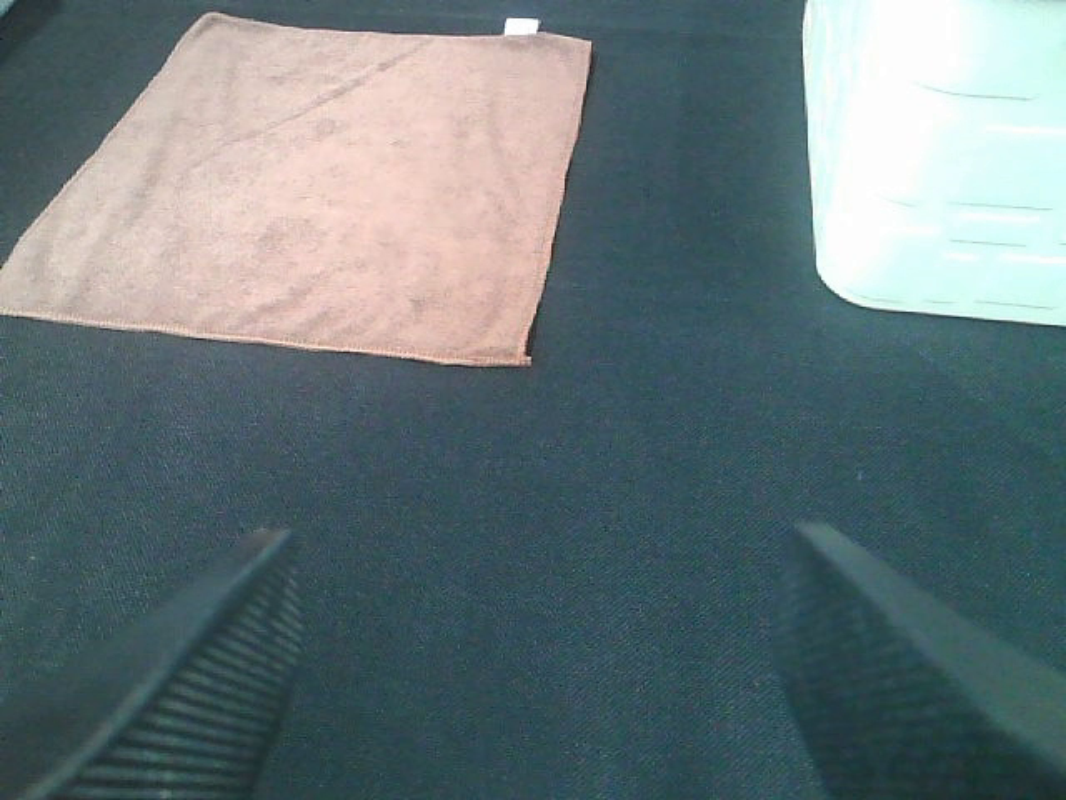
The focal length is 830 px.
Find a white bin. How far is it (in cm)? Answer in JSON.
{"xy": [938, 95], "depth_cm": 36.1}
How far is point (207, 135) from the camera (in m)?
0.578
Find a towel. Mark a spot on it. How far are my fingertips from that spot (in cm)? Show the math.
Where the fingertips would meet: at (534, 588), depth ≈ 12.0 cm
Towel: at (317, 190), depth ≈ 53.9 cm
Ahead = object depth - fingertip depth = 53.9 - 12.0 = 41.9 cm
Right of the fingertips ≈ -14.0 cm
Down from the fingertips ≈ -14.8 cm
Straight-line distance = √(ahead² + right² + down²) = √(41.9² + (-14.0)² + (-14.8)²) = 46.6 cm
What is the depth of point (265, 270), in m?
0.496
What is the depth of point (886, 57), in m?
0.372
